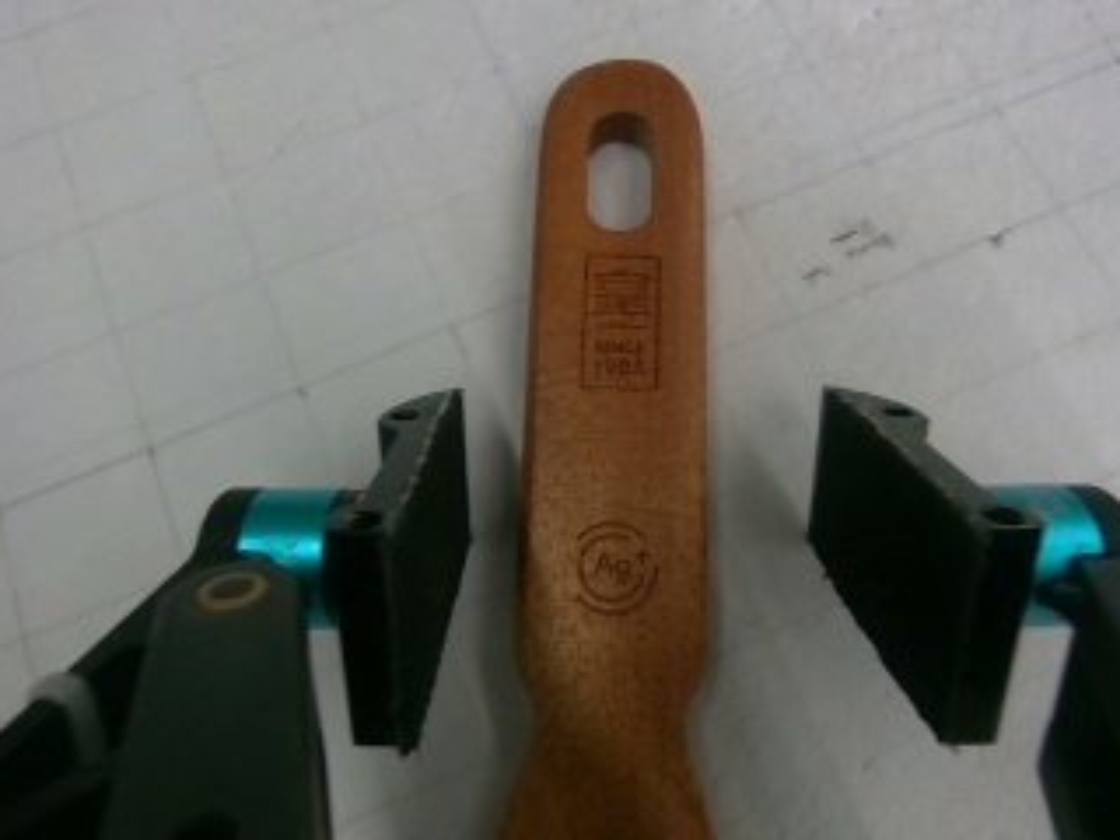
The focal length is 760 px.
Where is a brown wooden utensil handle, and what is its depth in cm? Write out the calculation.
Location: (617, 351)
Edges: (526, 449), (705, 449)
Size in pixels = 705 - 526 = 179 px
Real size ~ 2.3 cm
Distance from the camera = focal length * real size / size in pixels = 760 * 2.3 / 179 = 9.8 cm
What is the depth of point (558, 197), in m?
0.11
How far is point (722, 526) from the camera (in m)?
0.10
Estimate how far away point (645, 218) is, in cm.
11.7
